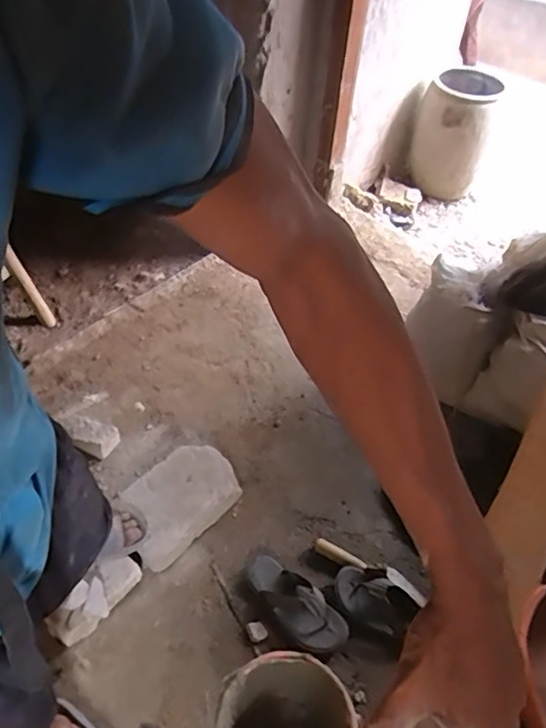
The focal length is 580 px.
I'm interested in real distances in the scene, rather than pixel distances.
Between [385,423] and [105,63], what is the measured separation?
0.816 ft

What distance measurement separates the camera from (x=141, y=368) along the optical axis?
6.183 feet

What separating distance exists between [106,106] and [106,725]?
1.28 meters

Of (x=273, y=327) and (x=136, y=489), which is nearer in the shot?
(x=136, y=489)

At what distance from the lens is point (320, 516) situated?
1542 millimetres

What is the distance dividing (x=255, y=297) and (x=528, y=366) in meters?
1.13

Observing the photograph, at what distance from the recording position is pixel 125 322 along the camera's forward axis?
207.8cm

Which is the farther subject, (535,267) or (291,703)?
(535,267)

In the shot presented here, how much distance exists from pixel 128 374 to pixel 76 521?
1.19 metres

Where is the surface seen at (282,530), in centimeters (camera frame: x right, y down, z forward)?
(2.4, 42.6, 147.3)

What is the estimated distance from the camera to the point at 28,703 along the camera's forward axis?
0.56 m

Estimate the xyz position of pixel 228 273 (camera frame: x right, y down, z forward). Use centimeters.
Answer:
(-19.7, -40.0, 253.5)

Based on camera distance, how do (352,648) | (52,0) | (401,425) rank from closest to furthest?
(52,0), (401,425), (352,648)

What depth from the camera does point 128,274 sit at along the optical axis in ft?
7.66

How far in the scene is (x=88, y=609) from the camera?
3.974 feet

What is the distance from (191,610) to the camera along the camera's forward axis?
1.32 metres

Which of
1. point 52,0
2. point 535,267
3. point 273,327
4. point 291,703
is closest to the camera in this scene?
point 52,0

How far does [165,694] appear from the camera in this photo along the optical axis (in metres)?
1.19

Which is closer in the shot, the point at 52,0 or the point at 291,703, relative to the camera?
the point at 52,0

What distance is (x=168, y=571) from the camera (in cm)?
137.8

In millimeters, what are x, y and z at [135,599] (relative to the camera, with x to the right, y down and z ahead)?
(-316, 539, 1317)

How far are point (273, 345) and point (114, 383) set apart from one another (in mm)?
595

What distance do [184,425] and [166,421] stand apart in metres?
0.06
